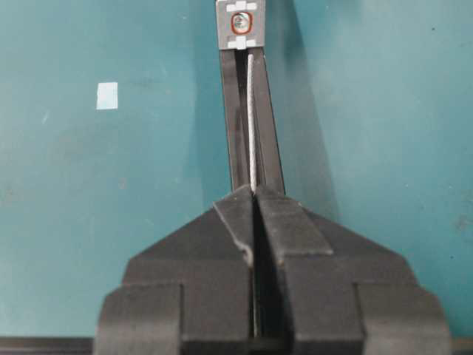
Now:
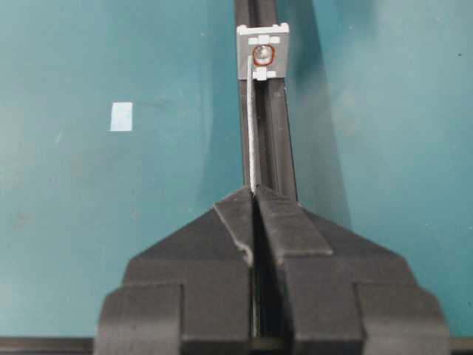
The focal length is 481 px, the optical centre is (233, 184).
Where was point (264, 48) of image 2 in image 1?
[242, 15]
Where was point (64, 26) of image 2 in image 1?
[50, 13]
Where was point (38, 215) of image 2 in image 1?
[26, 190]
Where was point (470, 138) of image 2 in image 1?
[447, 106]
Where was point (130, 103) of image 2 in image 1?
[115, 83]
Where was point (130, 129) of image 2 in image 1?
[116, 106]
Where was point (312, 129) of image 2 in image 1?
[294, 101]
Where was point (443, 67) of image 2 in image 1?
[419, 41]
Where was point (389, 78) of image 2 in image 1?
[368, 53]
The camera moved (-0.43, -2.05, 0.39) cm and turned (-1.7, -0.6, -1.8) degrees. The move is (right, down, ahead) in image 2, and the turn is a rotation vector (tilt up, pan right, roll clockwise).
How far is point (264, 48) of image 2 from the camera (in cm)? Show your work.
Match in image 1: (242, 15)
Lens distortion: small
Corrected for the turn = (242, 15) rotated by (1.7, 0.6, 1.8) degrees = (253, -1)
Parallax in y = -1 - 48 = -49 px
Pixels from centre = -1 - 184 = -185 px
Depth = (focal length × move down - pixels from centre × move ahead) / parallax = (481 × (-2.05) - (-185) × 0.39) / (-49) = (-986.05 - (-72.15)) / (-49) = -913.9 / (-49) = 18.7 cm
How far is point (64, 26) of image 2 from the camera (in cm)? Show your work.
Match in image 1: (50, 13)
Lens distortion: small
Corrected for the turn = (50, 13) rotated by (1.7, 0.6, 1.8) degrees = (59, -8)
Parallax in y = -8 - 26 = -34 px
Pixels from centre = -8 - 184 = -192 px
Depth = (focal length × move down - pixels from centre × move ahead) / parallax = (481 × (-2.05) - (-192) × 0.39) / (-34) = (-986.05 - (-74.88)) / (-34) = -911.17 / (-34) = 26.8 cm
